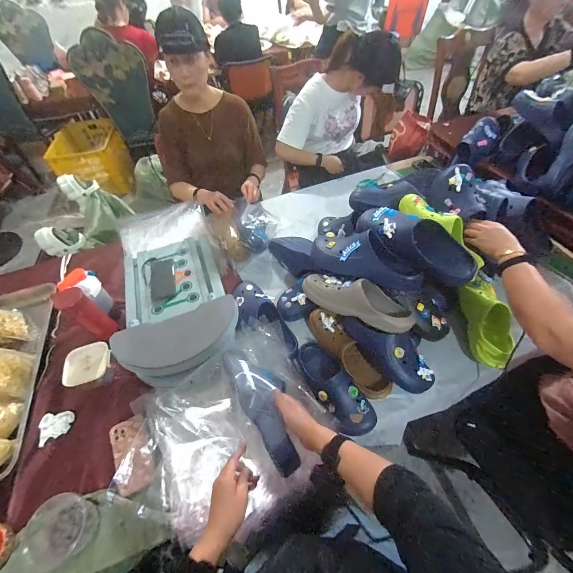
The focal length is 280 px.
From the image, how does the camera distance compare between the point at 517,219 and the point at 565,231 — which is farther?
the point at 565,231

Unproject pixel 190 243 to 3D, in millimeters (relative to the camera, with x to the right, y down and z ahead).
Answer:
(-337, -150, 1003)

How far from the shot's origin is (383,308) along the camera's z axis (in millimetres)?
700

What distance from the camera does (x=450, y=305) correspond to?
779mm

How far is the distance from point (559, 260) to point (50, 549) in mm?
1452

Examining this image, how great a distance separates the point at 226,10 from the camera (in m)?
1.850

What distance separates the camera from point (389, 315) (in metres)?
0.693

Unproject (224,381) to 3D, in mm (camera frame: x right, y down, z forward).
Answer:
(-159, 244, 731)

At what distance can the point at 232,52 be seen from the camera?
201.7 centimetres

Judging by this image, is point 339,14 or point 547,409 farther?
point 339,14

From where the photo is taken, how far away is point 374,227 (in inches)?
28.21

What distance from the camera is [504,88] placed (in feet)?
4.145

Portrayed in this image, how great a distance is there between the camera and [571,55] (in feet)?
3.429

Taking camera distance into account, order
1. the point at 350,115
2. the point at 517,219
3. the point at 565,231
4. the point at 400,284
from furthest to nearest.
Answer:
the point at 350,115 > the point at 565,231 > the point at 517,219 > the point at 400,284

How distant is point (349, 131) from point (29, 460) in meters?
1.513

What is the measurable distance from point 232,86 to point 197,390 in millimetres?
2186

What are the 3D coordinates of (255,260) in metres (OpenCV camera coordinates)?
(-0.109, -0.088, 0.988)

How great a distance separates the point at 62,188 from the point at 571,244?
1934 millimetres

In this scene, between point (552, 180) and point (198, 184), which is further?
point (198, 184)

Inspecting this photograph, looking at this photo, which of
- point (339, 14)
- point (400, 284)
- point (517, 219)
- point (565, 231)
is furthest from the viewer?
point (339, 14)

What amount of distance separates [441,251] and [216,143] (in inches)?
39.07

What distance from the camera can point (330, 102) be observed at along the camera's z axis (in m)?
1.134

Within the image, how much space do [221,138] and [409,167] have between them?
32.23 inches
